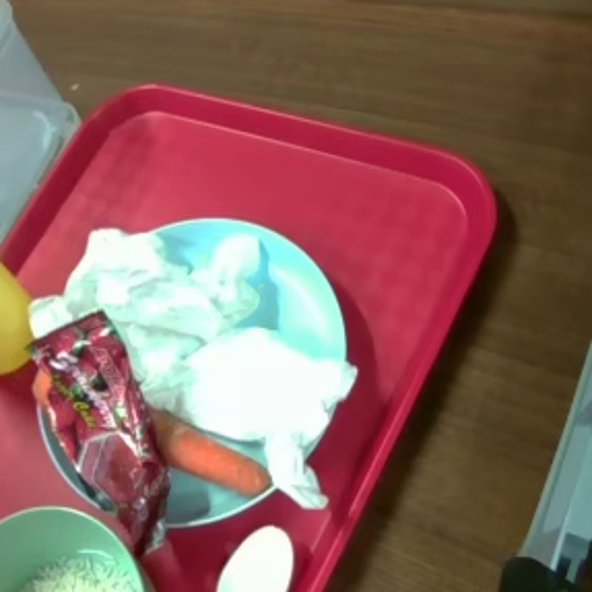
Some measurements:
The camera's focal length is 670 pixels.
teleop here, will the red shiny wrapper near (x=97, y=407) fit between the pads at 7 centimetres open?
yes
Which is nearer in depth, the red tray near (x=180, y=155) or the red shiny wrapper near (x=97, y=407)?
the red shiny wrapper
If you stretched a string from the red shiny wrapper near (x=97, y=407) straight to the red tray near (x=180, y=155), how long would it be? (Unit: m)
around 0.201 metres
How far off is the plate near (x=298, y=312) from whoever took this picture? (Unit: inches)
around 15.1 inches
